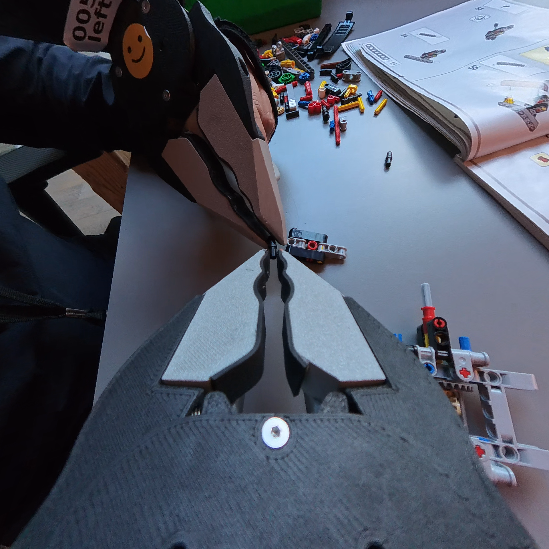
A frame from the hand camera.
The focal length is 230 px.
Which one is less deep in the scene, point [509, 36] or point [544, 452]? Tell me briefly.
Between point [509, 36] and point [544, 452], the lens is nearest to point [544, 452].

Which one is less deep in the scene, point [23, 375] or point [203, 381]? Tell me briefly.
Between point [23, 375] and point [203, 381], the lens is nearest to point [203, 381].

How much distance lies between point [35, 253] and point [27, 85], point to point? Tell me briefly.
Straight-line distance, point [35, 253] to point [27, 85]: 174 mm.

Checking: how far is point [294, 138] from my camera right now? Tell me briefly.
Relative to the camera, point [294, 138] sits at a depth of 259 mm.

